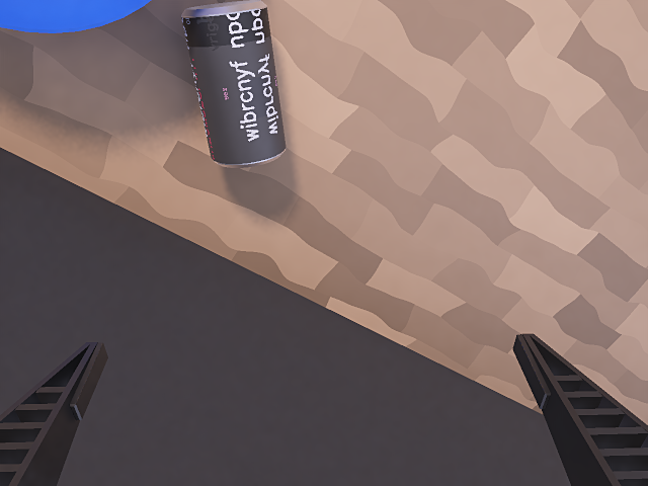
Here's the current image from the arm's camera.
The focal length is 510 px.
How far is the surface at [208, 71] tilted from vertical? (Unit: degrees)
51
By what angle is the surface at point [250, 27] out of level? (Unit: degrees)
30
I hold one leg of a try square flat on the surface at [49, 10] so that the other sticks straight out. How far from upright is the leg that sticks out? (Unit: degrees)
57
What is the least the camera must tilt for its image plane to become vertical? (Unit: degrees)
60
